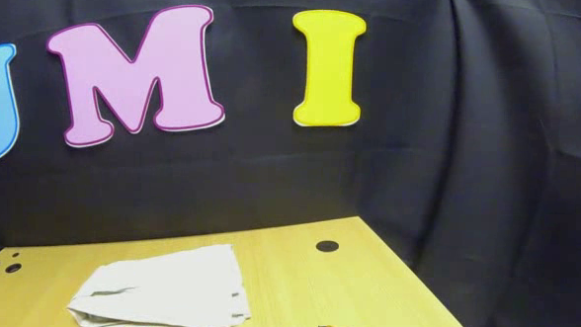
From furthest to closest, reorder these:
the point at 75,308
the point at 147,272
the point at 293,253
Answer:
the point at 293,253
the point at 147,272
the point at 75,308

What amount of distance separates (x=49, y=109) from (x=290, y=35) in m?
0.578

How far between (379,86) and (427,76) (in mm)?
150

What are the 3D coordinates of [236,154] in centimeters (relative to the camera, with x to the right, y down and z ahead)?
(-12.5, -2.4, 73.1)

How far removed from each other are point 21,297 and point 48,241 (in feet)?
0.855

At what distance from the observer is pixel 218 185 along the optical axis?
0.752 m

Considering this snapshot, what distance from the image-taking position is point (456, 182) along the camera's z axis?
0.760 metres

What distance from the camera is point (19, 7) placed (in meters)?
0.436

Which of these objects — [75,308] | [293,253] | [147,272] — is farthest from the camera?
[293,253]

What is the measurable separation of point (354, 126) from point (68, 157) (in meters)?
0.705

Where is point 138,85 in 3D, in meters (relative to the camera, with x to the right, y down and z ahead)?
(-0.312, -0.198, 0.600)

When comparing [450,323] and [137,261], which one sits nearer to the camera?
[450,323]

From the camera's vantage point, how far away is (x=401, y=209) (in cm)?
87.2

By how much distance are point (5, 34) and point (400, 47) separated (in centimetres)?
95.6

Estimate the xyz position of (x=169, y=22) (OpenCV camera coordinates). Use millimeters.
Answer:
(-232, -343, 564)

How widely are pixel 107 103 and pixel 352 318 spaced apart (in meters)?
0.696

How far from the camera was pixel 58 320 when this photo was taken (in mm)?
426

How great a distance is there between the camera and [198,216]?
77.6cm

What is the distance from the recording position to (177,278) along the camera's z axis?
0.553 meters

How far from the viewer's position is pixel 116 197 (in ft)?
2.289

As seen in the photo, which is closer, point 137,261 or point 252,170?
point 137,261

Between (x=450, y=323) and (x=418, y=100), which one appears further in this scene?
(x=418, y=100)

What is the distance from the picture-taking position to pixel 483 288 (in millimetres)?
689
